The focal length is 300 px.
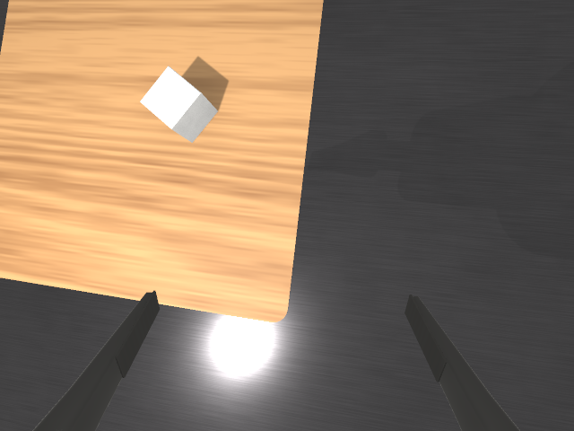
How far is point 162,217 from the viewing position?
0.853 ft

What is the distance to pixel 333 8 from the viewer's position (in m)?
0.25

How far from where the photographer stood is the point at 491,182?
0.23 m

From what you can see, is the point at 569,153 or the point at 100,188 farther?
the point at 100,188

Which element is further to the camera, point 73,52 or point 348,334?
point 73,52

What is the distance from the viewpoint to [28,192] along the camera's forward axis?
0.28m

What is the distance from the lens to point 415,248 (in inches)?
9.04

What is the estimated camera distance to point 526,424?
21.2 centimetres

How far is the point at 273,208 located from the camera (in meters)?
0.25

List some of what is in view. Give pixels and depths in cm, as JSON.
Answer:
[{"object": "cube", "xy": [178, 104], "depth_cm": 22.5}]

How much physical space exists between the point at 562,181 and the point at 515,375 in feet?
0.48

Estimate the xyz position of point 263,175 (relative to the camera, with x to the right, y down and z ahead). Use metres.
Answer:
(-0.020, -0.033, 0.250)

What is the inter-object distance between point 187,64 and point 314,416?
12.34 inches

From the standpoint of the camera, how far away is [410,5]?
0.791 feet

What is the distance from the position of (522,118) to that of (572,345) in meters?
0.17

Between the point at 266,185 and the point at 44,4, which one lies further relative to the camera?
the point at 44,4

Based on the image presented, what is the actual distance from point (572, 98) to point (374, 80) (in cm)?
14.4

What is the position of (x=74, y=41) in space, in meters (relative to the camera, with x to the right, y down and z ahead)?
(-0.202, -0.165, 0.283)
